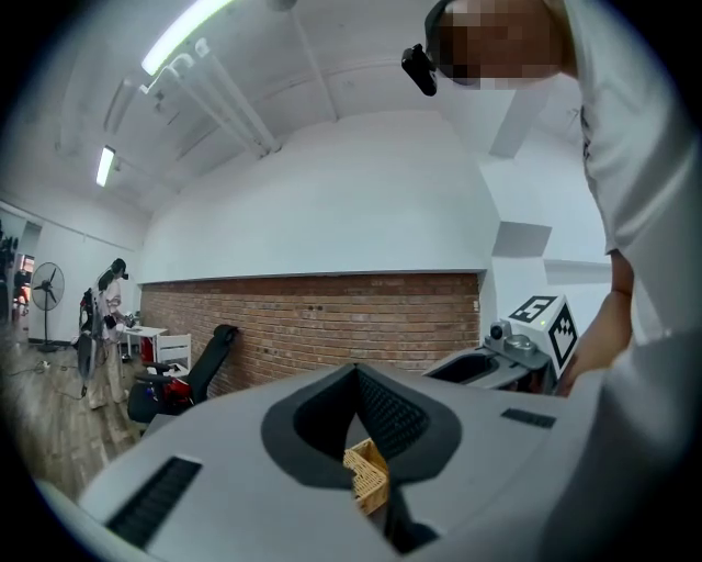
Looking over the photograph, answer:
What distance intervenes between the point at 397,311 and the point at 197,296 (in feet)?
6.79

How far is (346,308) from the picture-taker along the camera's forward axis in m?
1.09

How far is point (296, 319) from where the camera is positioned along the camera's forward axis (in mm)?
1154

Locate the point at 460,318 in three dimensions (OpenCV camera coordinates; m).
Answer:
(0.682, 0.228, 0.921)

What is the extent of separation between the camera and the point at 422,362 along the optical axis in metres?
0.93

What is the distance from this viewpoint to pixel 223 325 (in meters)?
1.23

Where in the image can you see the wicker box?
(370,471)

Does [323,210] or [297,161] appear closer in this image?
[323,210]

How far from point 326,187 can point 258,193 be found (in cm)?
69.9

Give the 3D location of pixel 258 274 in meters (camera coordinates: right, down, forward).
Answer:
(-0.693, -0.057, 1.139)

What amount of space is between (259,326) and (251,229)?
2.636ft

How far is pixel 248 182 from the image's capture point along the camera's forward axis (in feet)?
4.54

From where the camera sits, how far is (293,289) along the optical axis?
119.9 cm

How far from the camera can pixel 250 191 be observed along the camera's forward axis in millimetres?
1342

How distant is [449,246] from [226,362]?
6.635 ft

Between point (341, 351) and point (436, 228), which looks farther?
point (341, 351)

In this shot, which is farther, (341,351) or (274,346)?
(274,346)

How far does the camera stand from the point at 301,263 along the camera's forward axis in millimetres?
1068
